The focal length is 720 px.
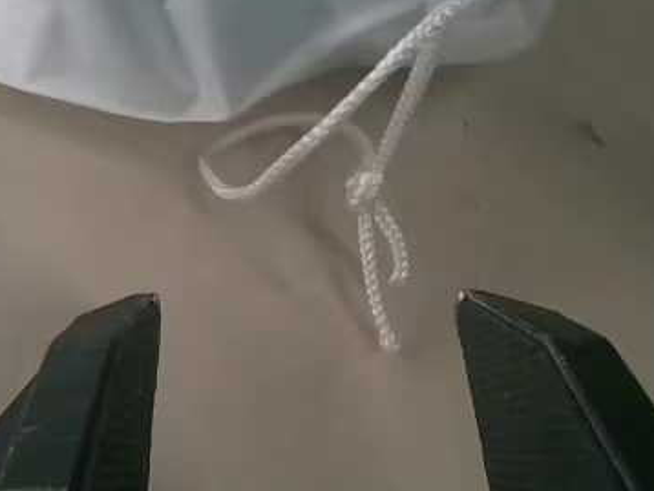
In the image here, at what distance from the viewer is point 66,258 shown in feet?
0.431

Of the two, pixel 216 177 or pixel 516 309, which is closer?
pixel 516 309

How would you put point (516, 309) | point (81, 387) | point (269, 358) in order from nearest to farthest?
point (81, 387) < point (516, 309) < point (269, 358)

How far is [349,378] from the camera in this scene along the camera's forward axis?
0.138 metres

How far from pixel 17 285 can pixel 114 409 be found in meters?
0.066

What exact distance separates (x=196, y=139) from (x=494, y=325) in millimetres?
85

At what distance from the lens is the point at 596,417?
0.070 m

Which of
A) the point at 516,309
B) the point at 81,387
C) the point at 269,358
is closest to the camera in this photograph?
the point at 81,387

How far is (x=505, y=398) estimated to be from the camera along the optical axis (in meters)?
0.089

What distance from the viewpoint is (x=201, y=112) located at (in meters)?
0.149

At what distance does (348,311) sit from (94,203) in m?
0.056

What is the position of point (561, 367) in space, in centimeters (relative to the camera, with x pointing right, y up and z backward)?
(2.4, -1.3, -7.6)

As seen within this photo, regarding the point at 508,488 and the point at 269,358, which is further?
the point at 269,358

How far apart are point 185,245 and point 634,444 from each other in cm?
9.6

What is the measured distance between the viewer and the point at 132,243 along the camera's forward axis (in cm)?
13.9

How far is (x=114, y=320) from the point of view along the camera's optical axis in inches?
3.30

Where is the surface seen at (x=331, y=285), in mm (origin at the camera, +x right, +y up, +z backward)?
(1, -8, -151)

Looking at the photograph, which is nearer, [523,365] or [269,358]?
[523,365]

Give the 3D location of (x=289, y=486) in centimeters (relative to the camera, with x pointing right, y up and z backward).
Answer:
(-0.6, -4.0, -11.8)

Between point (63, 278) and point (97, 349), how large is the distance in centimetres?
5.9

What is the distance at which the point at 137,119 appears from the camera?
0.497 ft

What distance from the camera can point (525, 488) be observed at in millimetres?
81

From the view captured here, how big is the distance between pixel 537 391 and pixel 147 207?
91 millimetres
